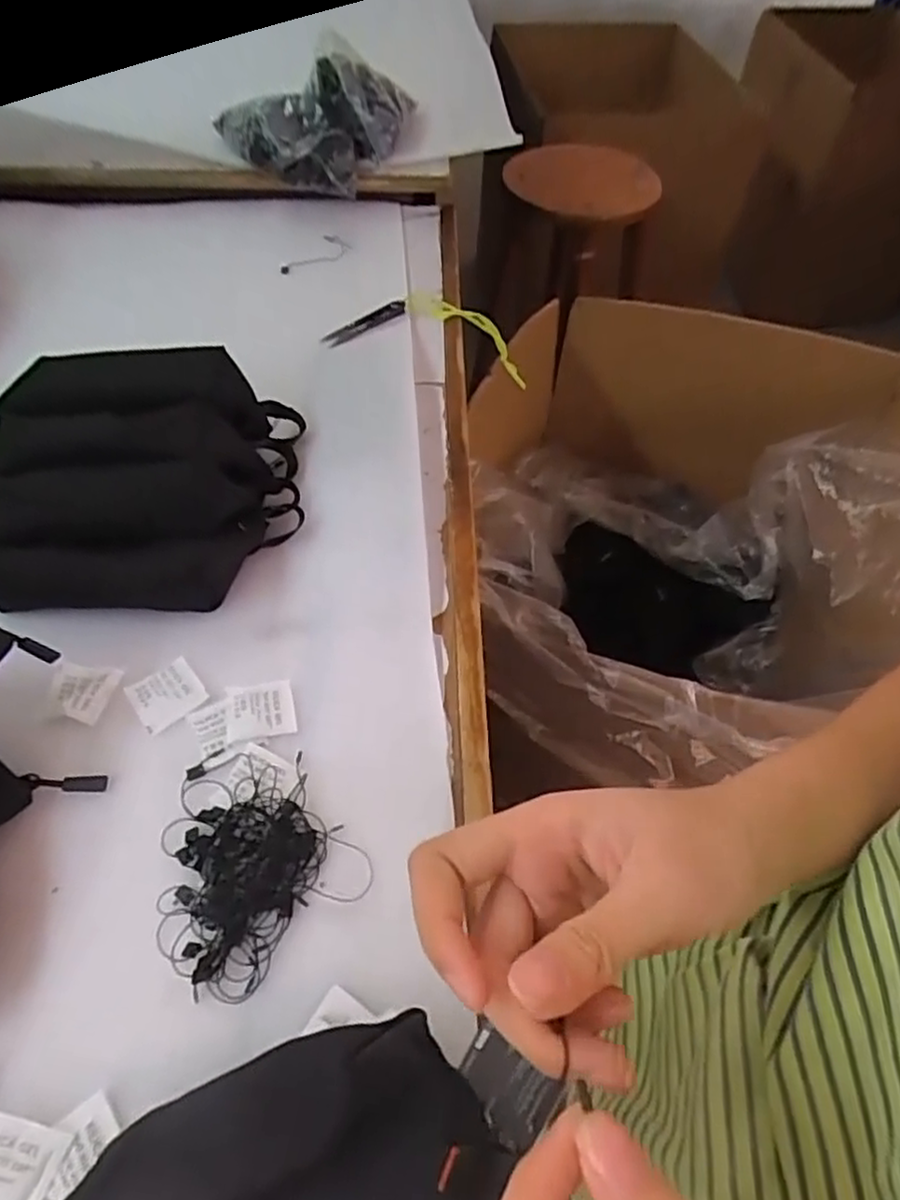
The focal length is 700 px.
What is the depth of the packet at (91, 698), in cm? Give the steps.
Endpoints: (53, 681), (121, 680)
True size ≈ 4.3 cm
Size in the image = √((121 − 53)² + (681 − 680)²) = 68 px
Distance from the camera = focal length × true size ÷ size in the image = 700 × 4.3 ÷ 68 = 44.3 cm
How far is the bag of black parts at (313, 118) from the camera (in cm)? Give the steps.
Endpoints: (353, 48), (247, 164)
True size ≈ 16.6 cm
Size in the image = √((353 − 247)² + (164 − 48)²) = 157 px
Distance from the camera = focal length × true size ÷ size in the image = 700 × 16.6 ÷ 157 = 74.0 cm
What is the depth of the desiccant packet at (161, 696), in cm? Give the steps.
Endpoints: (135, 714), (199, 677)
True size ≈ 4.6 cm
Size in the image = √((199 − 135)² + (714 − 677)²) = 74 px
Distance from the camera = focal length × true size ÷ size in the image = 700 × 4.6 ÷ 74 = 43.5 cm
